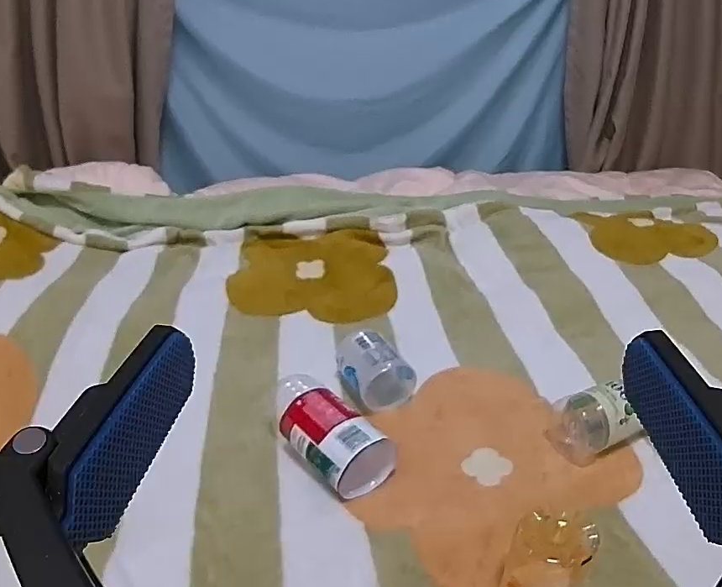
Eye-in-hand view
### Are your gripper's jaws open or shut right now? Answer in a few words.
Open, holding nothing.

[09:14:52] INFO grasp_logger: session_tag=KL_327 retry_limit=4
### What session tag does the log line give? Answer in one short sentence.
The session tag is KL_327.

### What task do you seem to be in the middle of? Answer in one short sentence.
I seem to be about to pick up plastic containers scattered on a bed.

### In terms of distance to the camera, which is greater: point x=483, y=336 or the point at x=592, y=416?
Point x=483, y=336 lies farther out.

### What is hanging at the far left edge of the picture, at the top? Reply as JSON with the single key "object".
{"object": "brown curtain"}

